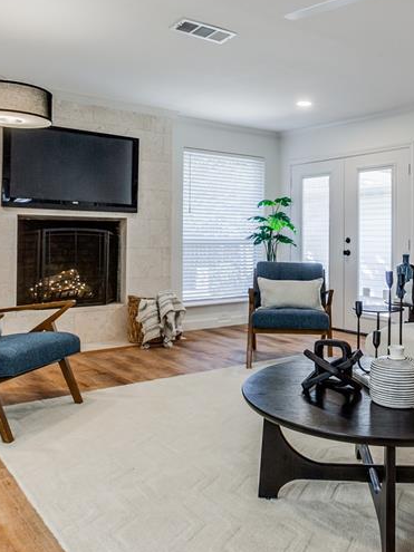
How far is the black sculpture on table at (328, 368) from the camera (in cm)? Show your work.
Opposite edges: (301, 384), (362, 384)
Actual span ≈ 26.2 cm
Span in pixels = 362 − 301 = 61 px
Focal length ≈ 510 px
Depth = focal length × actual span / span in pixels = 510 × 26.2 / 61 = 219.0 cm
